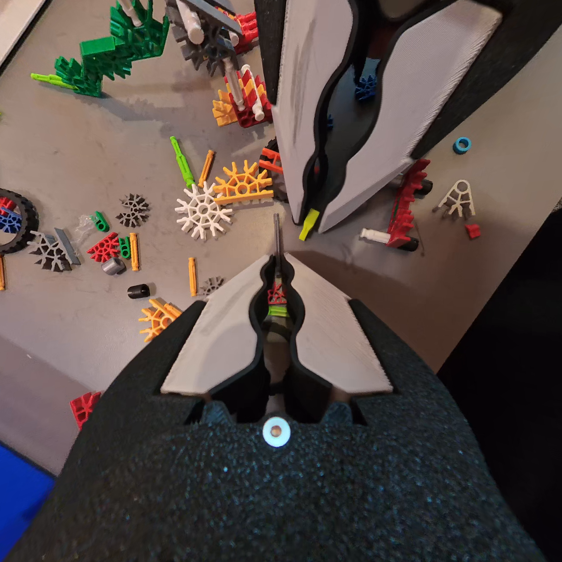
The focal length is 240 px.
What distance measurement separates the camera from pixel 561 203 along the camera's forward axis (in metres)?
0.88

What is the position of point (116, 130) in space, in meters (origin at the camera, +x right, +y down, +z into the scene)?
(-0.116, -0.106, 0.166)

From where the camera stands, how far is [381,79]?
3.29 inches

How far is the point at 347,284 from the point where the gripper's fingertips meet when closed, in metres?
0.05

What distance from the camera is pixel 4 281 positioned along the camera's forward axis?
0.532ft

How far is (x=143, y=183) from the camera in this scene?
163 millimetres

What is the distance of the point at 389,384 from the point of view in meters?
0.07

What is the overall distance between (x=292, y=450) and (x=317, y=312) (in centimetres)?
4.8

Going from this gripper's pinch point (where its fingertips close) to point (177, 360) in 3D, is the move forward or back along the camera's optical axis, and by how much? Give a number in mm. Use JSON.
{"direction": "back", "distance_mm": 80}

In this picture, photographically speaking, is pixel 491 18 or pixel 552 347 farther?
pixel 552 347

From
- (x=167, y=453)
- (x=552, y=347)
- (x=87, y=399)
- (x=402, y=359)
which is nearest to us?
(x=167, y=453)

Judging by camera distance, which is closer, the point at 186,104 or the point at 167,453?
the point at 167,453

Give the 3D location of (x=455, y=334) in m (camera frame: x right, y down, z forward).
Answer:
(0.109, 0.034, 0.148)

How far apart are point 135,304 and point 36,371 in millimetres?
80

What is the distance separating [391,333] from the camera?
80mm

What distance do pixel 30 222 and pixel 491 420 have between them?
302 mm

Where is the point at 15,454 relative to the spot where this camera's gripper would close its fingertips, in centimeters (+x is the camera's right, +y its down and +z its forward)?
(-17.3, 12.9, 0.2)

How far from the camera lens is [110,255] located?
16.1 centimetres

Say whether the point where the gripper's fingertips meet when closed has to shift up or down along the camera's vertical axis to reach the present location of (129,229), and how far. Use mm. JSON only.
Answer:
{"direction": "up", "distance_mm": 20}

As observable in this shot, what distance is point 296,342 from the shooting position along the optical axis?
0.08 m

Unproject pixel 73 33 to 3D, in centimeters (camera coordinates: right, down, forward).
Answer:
(-15.1, -18.0, 17.1)

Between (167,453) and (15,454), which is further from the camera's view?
(15,454)

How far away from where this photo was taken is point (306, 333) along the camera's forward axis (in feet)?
0.26

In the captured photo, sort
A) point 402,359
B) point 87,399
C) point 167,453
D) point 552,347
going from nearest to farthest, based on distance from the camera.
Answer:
point 167,453 < point 402,359 < point 552,347 < point 87,399

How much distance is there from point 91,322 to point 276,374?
0.13 metres

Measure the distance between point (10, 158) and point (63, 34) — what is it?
9.8 cm

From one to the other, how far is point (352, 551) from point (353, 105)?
20.5 cm
